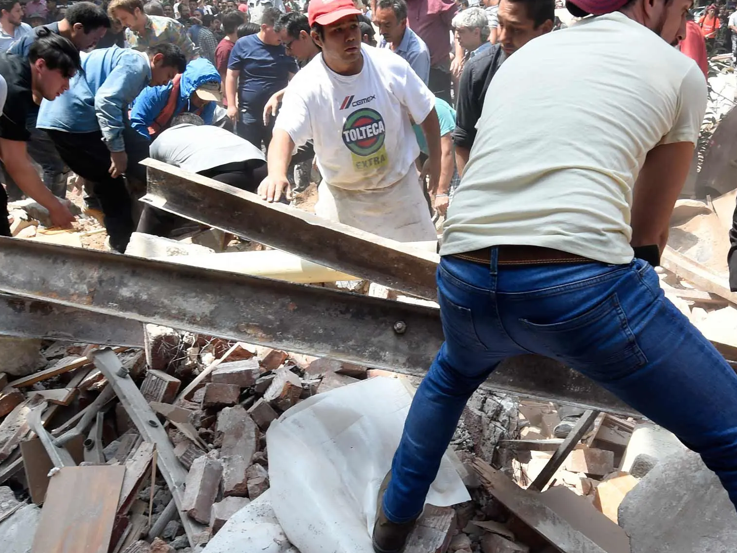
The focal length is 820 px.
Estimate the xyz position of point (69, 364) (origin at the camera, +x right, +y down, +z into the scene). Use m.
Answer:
(-1.27, 0.38, 3.74)

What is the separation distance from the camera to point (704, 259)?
6107mm

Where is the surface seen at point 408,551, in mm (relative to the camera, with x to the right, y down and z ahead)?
(121, 780, 2323)

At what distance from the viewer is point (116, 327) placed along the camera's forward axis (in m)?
3.29

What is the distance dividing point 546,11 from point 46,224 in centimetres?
467

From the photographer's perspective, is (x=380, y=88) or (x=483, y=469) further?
(x=380, y=88)

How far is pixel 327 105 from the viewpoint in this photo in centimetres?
383

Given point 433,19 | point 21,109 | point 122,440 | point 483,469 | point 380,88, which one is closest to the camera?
point 483,469

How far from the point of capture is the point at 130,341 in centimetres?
336

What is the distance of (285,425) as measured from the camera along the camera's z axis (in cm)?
272

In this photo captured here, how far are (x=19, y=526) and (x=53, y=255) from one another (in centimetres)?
90

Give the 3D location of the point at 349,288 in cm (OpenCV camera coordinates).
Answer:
(-9, 7, 442)

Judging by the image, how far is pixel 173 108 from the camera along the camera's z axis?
5893 millimetres

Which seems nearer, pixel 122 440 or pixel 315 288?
pixel 315 288

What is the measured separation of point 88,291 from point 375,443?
1.07 meters

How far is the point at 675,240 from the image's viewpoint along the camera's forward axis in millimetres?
6352

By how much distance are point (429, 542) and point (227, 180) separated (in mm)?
2753

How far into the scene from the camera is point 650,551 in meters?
2.28

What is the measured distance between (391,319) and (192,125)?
9.50 ft

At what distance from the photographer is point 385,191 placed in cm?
409

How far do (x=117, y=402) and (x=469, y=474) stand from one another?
5.18ft

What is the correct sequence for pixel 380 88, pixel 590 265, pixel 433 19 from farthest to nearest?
pixel 433 19
pixel 380 88
pixel 590 265
